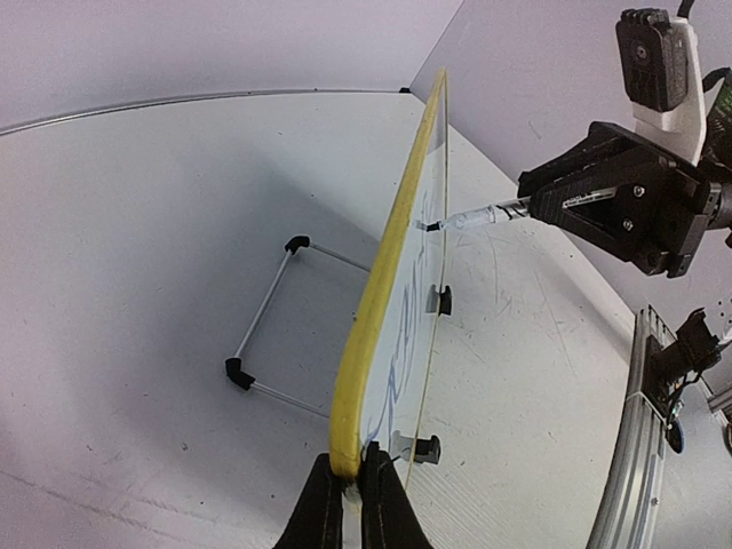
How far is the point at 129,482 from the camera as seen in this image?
0.189m

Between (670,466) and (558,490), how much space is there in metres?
0.301

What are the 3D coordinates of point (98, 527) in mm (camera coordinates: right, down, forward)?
(-154, 156, 160)

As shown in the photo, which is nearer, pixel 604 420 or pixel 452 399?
pixel 452 399

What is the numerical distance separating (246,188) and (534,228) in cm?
53.6

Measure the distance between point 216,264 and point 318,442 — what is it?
0.567 feet

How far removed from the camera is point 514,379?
39.5 centimetres

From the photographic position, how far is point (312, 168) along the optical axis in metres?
0.487

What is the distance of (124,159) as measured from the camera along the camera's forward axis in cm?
35.3

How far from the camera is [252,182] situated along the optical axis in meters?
0.419

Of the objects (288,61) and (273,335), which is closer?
(273,335)

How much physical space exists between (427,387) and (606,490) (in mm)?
277

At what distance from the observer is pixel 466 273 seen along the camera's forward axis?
0.479m

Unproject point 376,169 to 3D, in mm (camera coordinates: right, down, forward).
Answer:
(30, -142, 554)

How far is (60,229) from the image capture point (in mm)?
270

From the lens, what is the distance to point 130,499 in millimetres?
183

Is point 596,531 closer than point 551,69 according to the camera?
Yes

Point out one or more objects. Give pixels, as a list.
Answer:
- wire stand (238,373)
